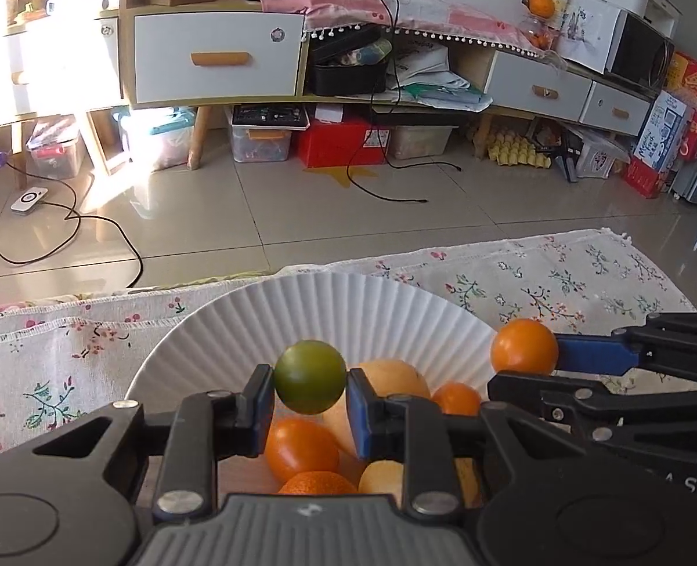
If I'm looking through this camera, how far away is the green fruit at pixel [311, 384]? No need to be exact. The range from the camera to the green fruit at pixel [311, 384] is 0.14 m.
Could you estimate how far the orange fruit at pixel [524, 346] is from the camera? No need to be exact. In this image, the depth of the orange fruit at pixel [524, 346] is roughly 0.18 m.
is the tiled floor at pixel [322, 211] closer than 2 m to the camera
Reply YES or NO. YES
Can you estimate how far the spot at pixel [399, 186] is from the white ridged plate at pixel [322, 304]? No need to be exact. The distance of the white ridged plate at pixel [322, 304] from the spot at pixel [399, 186] is about 0.90 m.
Okay, the spot at pixel [289, 140] versus the white ridged plate at pixel [322, 304]: which one's closer to the camera? Of the spot at pixel [289, 140] and the white ridged plate at pixel [322, 304], the camera is closer to the white ridged plate at pixel [322, 304].
